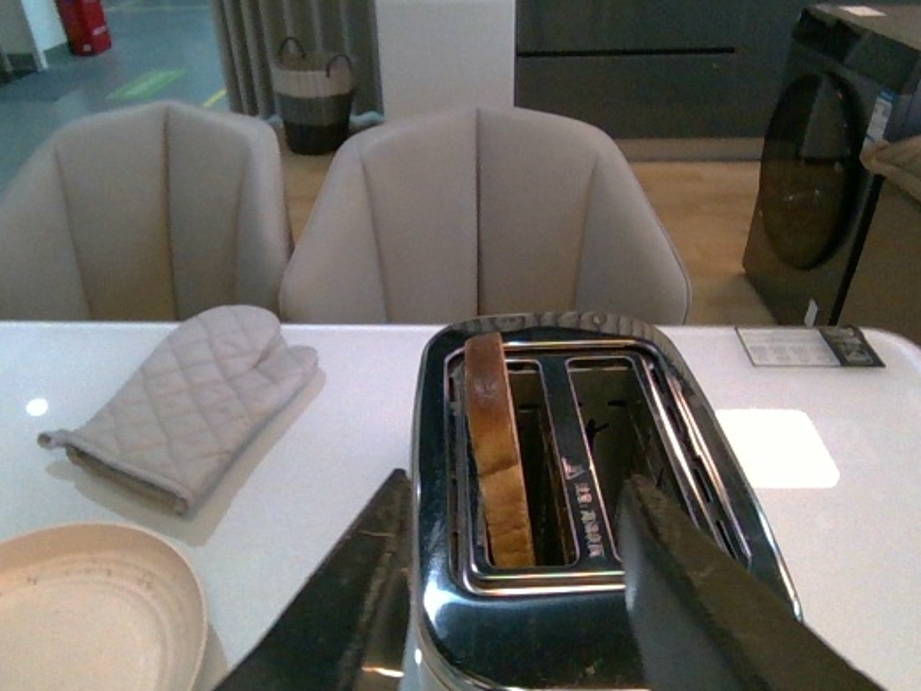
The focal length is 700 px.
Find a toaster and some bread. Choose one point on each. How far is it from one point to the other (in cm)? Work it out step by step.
Toaster: pixel (582, 616), depth: about 26.3 cm
Bread: pixel (501, 445), depth: about 29.8 cm
Gap across the image: about 6.6 cm
Depth gap = 29.8 - 26.3 = 3.5 cm
Total distance = sqrt(gap across the image^2 + depth gap^2) = sqrt(6.6^2 + 3.5^2) = 7.5 cm
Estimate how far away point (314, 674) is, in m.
0.063
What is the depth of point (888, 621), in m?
0.473
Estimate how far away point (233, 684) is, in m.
0.062
